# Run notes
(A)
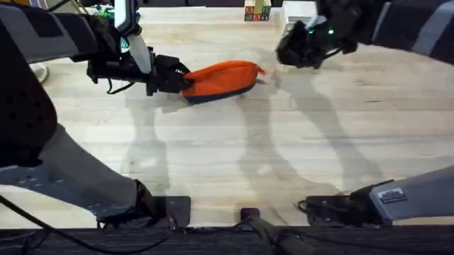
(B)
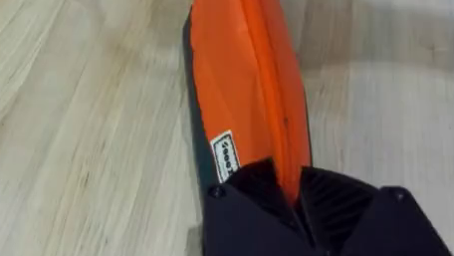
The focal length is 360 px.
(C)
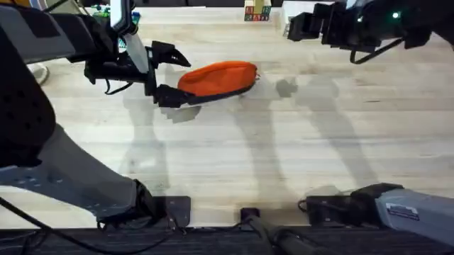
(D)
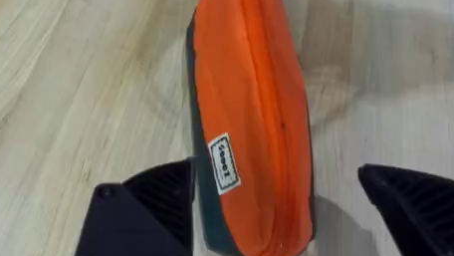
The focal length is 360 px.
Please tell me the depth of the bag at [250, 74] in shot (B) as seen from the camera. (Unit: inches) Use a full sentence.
From the lens, the bag at [250, 74] in shot (B) is about 8.0 inches away.

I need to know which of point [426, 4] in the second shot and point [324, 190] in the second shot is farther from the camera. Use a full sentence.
Of the two, point [426, 4] in the second shot and point [324, 190] in the second shot, the farther is point [426, 4] in the second shot.

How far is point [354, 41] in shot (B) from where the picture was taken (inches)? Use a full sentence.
Looking through the camera, point [354, 41] in shot (B) is about 14.0 inches away.

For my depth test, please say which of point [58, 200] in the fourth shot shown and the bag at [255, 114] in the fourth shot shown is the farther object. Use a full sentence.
Comparing point [58, 200] in the fourth shot shown with the bag at [255, 114] in the fourth shot shown, the object at greater depth is point [58, 200] in the fourth shot shown.

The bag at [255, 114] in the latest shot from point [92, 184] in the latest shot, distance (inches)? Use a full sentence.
As the crow flies, the bag at [255, 114] in the latest shot to point [92, 184] in the latest shot is 5.6 inches.

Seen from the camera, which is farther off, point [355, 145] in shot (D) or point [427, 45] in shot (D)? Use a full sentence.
Of point [355, 145] in shot (D) and point [427, 45] in shot (D), the more remote from the camera is point [427, 45] in shot (D).

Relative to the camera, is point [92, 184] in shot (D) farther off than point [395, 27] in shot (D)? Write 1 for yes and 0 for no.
0

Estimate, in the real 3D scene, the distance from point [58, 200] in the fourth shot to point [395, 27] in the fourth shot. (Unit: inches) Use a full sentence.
In the real scene, point [58, 200] in the fourth shot and point [395, 27] in the fourth shot are separated by 13.7 inches, point to point.

